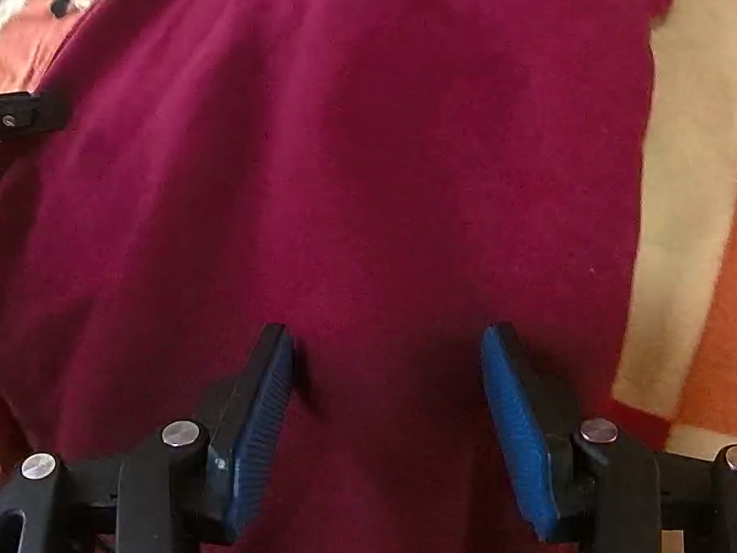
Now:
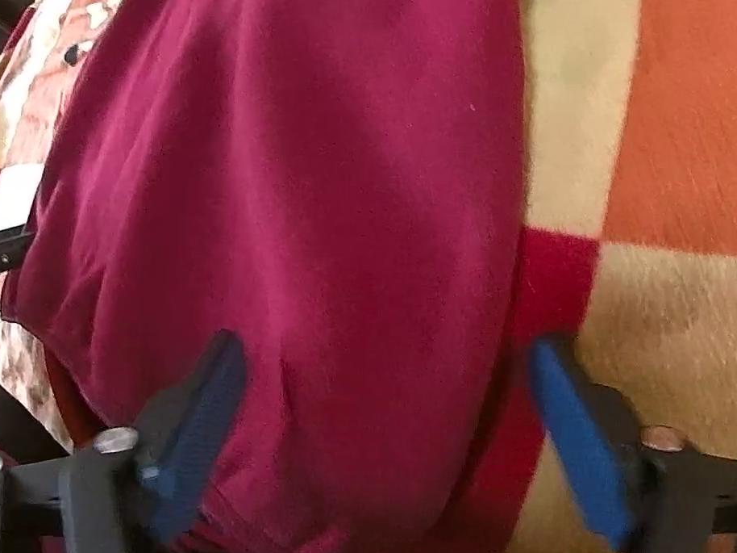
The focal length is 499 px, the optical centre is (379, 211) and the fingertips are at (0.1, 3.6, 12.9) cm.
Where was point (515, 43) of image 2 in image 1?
[634, 196]
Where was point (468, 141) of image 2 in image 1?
[572, 295]
